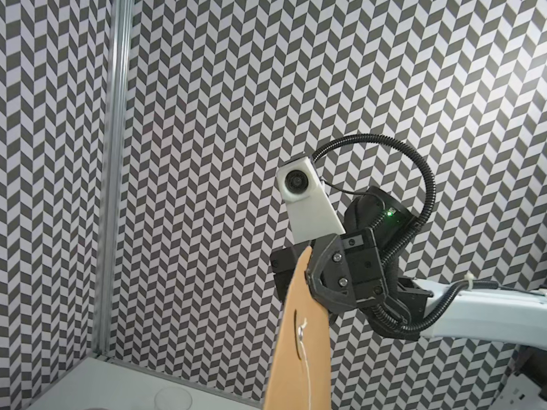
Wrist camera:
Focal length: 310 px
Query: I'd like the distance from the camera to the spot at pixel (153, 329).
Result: About 74.8 cm
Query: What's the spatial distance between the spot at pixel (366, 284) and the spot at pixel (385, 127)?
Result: About 46.7 cm
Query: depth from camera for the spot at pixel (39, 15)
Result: About 49.9 cm
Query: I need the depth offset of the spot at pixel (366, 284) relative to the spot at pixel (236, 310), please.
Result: About -43.7 cm
